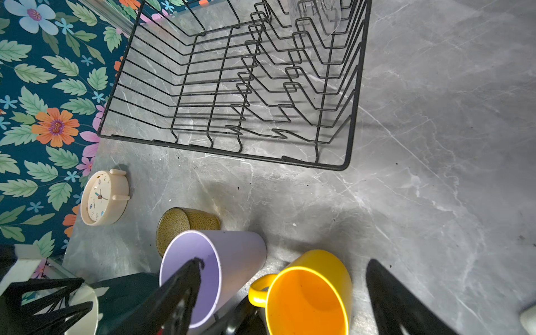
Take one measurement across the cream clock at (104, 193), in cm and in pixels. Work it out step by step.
Physical size ≈ 13.1 cm
Edge pixels: (102, 170), (107, 224)
Size in the image = sqrt((107 - 102)^2 + (224 - 170)^2) = 54 px
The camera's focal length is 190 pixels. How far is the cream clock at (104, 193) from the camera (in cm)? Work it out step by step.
Distance from the camera = focal length * physical size / size in the image = 190 * 13.1 / 54 = 46.1 cm
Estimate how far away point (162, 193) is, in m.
0.42
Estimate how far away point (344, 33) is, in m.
0.33
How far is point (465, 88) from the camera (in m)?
0.25
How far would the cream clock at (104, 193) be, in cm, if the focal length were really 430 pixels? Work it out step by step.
Distance from the camera = focal length * physical size / size in the image = 430 * 13.1 / 54 = 104.3 cm
